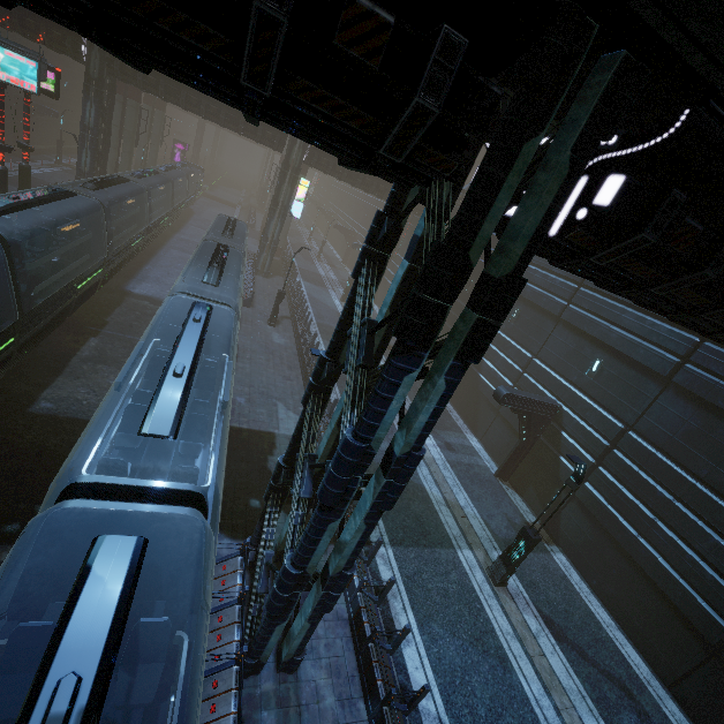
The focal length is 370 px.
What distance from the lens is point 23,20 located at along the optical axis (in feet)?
72.7

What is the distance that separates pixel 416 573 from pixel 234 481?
6.77 metres

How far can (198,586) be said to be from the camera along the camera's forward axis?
6.38 metres

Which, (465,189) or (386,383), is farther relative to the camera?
(465,189)

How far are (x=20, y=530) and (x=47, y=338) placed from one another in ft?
33.8

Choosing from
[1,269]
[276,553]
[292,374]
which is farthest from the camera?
[292,374]

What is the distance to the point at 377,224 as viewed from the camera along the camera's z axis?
653cm

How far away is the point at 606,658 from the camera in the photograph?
480 inches

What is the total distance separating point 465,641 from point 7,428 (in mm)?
15854

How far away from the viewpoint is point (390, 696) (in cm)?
777

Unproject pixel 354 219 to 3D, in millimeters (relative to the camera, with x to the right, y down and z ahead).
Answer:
(-1183, -22336, 57593)

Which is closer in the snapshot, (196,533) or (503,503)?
(196,533)

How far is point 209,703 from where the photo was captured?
712 cm

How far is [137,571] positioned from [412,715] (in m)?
8.13

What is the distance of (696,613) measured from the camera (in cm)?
1166

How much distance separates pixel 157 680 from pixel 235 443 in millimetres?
9665

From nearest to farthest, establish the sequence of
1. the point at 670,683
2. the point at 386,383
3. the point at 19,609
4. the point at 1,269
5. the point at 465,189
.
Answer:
the point at 386,383 → the point at 19,609 → the point at 1,269 → the point at 670,683 → the point at 465,189

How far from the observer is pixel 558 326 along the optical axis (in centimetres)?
1894

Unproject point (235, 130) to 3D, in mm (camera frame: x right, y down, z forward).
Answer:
(-9581, -17557, 27859)

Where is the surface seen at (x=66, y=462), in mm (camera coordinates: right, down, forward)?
(-9521, 3237, 11897)

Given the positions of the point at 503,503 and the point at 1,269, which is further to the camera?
the point at 503,503

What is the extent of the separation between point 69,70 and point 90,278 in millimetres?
49718

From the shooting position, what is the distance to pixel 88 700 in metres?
3.21
